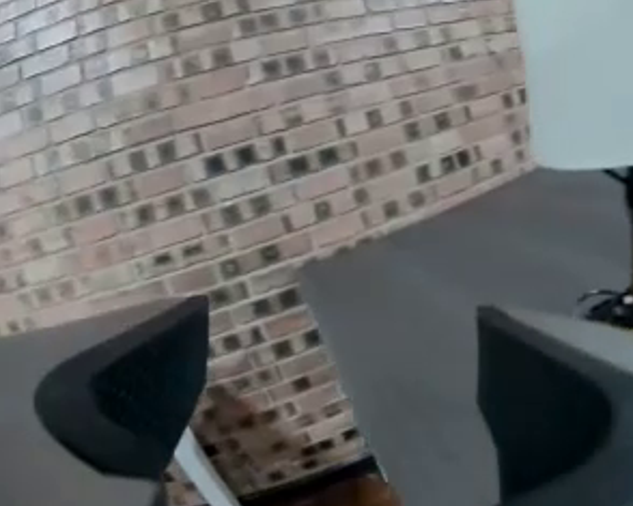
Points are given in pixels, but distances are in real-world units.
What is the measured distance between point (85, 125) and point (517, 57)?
1.251m

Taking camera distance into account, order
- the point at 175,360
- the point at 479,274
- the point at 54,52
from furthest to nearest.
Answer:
the point at 54,52, the point at 479,274, the point at 175,360

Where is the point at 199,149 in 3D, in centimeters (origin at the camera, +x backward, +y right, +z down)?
(-69.8, -27.4, -22.5)

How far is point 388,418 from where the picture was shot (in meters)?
0.324

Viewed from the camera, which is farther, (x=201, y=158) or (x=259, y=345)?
(x=259, y=345)

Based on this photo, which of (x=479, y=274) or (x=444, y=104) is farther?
(x=444, y=104)

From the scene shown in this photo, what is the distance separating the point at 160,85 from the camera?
2.100ft

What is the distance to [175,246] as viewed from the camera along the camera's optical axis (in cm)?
74.8

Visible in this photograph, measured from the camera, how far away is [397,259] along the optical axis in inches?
26.45

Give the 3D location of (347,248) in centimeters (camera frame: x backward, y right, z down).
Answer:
(-82.8, 7.8, -0.9)

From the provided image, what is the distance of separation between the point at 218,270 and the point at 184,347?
0.729m

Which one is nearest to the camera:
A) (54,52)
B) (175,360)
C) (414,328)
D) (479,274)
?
(175,360)

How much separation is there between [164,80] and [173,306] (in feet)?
2.471

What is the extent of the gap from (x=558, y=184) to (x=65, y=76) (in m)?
1.250

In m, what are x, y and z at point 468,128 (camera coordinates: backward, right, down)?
(-0.809, 0.434, -0.334)

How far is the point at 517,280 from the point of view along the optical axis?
0.438 metres

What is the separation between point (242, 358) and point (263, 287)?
20.0 centimetres

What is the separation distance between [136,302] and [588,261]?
90.3 cm

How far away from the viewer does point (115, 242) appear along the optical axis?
0.719 metres

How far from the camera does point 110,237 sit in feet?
2.343

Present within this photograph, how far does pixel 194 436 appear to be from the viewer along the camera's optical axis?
2.913ft

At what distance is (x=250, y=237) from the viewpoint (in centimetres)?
77.5

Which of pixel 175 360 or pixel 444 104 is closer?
pixel 175 360
